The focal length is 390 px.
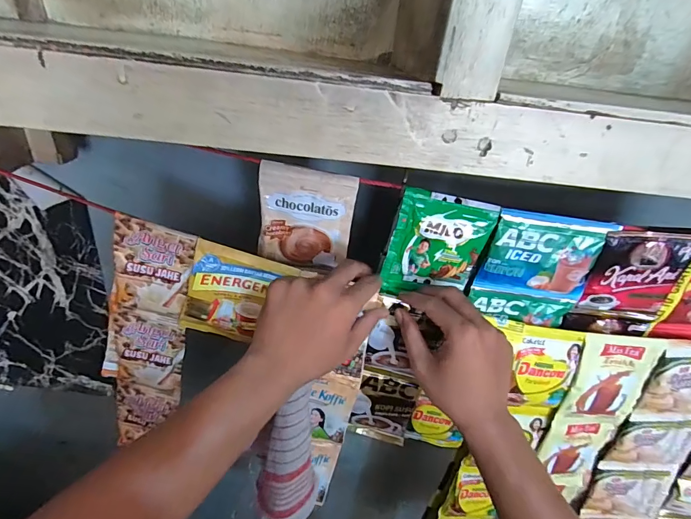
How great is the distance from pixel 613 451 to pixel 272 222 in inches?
21.35

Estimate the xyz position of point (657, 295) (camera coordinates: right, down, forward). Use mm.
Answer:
(326, 38, 404)

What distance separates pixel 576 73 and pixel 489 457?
1.295ft

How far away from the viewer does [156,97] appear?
192 mm

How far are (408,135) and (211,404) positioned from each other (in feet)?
0.78

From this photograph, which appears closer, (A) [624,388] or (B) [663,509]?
(A) [624,388]

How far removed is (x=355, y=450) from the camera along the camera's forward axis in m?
0.94

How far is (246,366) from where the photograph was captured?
30.8 centimetres

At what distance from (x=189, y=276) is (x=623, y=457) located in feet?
1.98

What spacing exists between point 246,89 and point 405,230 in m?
0.23

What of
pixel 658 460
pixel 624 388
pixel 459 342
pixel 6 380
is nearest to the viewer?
pixel 459 342

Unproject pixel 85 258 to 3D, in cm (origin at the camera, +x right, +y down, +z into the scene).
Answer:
(-38.2, -0.1, 56.8)

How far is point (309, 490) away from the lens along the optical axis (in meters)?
0.41

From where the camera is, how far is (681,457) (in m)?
0.53

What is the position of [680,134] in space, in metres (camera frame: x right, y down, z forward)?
(0.175, -0.065, 0.202)

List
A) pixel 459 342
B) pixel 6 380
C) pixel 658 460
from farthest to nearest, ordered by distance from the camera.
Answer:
pixel 6 380, pixel 658 460, pixel 459 342

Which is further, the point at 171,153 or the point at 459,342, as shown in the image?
the point at 171,153

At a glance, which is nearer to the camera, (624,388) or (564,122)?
(564,122)

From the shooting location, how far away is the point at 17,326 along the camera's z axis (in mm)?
627

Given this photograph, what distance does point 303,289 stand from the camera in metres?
0.33

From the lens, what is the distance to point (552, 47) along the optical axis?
0.40 metres

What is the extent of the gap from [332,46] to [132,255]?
0.30 metres

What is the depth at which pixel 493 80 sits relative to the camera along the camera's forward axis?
0.619 feet
